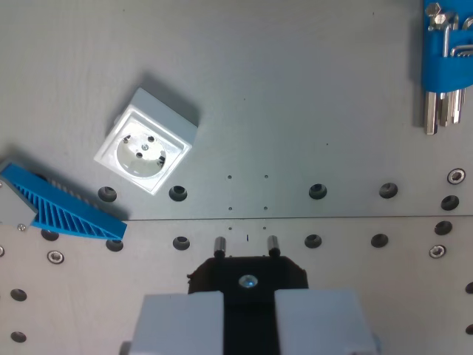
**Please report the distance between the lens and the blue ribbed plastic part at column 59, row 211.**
0.417 m or so.

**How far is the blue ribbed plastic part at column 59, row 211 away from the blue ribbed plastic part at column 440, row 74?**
It's about 0.346 m.

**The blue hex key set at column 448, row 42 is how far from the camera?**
The camera is 0.365 m from the blue hex key set at column 448, row 42.

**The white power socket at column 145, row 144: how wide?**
Looks like 0.058 m.

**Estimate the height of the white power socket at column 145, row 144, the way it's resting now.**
It's 0.050 m tall.

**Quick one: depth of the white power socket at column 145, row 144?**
It's about 0.388 m away.

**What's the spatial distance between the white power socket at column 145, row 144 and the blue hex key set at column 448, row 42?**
About 0.255 m, straight-line.

